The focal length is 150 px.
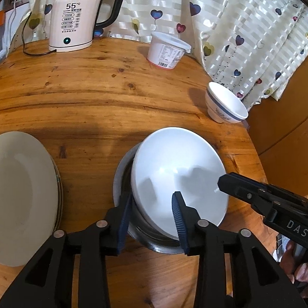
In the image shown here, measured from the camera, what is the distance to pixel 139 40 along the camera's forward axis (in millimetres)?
452

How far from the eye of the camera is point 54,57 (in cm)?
25.1

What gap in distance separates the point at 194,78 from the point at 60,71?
375 millimetres

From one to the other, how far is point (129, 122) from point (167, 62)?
0.823 ft

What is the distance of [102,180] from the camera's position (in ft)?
0.537

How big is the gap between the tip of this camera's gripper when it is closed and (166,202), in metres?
0.027

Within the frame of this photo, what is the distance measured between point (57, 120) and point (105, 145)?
8.7cm

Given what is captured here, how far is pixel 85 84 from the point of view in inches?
9.16

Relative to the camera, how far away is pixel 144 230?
0.372 feet

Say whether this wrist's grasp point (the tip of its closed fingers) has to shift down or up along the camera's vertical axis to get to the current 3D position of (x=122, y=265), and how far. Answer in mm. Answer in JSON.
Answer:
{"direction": "down", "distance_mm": 84}

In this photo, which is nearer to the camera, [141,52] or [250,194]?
[250,194]

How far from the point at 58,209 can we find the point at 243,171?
1.061 ft

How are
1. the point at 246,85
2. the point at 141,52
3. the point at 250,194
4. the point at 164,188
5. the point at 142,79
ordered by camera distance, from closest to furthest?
the point at 250,194 → the point at 164,188 → the point at 142,79 → the point at 141,52 → the point at 246,85

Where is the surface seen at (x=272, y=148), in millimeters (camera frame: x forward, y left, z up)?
(736, -794, 42)

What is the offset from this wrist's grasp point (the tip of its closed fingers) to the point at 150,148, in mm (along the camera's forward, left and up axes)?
(7, -1, 44)

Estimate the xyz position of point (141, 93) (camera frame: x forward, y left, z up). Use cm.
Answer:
(26.8, 2.4, 11.9)

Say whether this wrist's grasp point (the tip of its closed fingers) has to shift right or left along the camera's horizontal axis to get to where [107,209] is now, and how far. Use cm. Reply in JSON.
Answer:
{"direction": "left", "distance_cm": 4.9}

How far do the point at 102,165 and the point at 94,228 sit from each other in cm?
11.2

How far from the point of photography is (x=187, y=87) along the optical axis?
13.73 inches

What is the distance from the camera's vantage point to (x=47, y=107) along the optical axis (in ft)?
0.594

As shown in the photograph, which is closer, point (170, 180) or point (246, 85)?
point (170, 180)

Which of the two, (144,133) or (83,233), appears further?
(144,133)

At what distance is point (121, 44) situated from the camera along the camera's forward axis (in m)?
0.385

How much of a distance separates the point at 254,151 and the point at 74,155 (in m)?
0.403

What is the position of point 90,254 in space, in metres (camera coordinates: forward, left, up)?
(0.050, 0.029, -0.046)

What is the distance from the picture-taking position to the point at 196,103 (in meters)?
0.323

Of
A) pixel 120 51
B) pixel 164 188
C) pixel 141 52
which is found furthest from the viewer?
pixel 141 52
